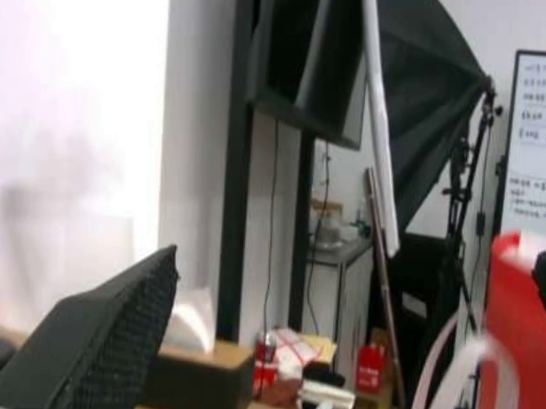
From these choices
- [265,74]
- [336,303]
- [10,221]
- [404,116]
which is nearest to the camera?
[265,74]

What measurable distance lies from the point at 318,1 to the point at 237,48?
221mm

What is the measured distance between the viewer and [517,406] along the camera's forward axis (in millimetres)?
187

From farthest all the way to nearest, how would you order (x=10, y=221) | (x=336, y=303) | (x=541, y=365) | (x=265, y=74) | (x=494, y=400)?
(x=336, y=303) → (x=10, y=221) → (x=265, y=74) → (x=494, y=400) → (x=541, y=365)

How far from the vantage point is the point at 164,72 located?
81.7 centimetres

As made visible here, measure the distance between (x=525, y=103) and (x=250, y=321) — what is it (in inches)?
68.29

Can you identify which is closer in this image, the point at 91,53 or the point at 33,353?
the point at 33,353

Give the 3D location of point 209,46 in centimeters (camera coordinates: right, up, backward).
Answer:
(-13.2, 24.5, -92.8)

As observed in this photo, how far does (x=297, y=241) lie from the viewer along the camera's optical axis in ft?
4.603

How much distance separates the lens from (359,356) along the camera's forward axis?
2.477 meters

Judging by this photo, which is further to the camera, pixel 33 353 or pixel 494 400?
pixel 494 400

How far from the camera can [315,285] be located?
175.0 centimetres

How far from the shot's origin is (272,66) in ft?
2.656

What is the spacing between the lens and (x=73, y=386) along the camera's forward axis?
0.243 ft

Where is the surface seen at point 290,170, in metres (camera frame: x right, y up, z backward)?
(0.053, 0.076, -1.316)

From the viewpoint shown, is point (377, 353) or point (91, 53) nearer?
point (91, 53)

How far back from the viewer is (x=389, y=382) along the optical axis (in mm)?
2462

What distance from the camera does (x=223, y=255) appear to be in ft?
3.055

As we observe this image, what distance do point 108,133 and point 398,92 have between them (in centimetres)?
73.9

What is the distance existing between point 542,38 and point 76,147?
89.07 inches

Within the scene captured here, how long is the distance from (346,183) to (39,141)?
1923 mm

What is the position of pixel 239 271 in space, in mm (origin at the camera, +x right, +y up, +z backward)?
(-74, -111, -941)

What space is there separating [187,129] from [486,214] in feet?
6.021
